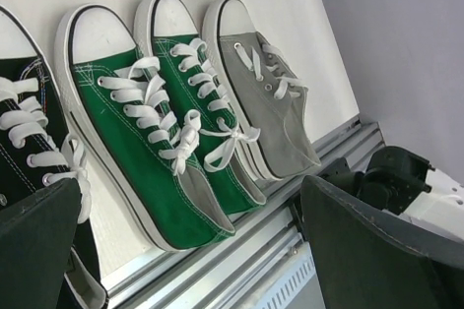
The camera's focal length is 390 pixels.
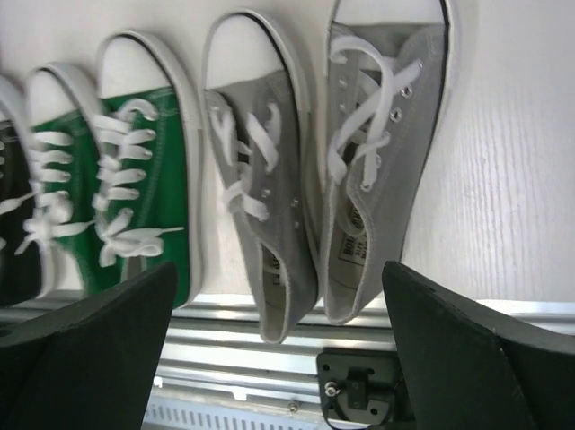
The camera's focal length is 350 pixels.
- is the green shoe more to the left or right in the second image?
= left
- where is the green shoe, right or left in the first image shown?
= left
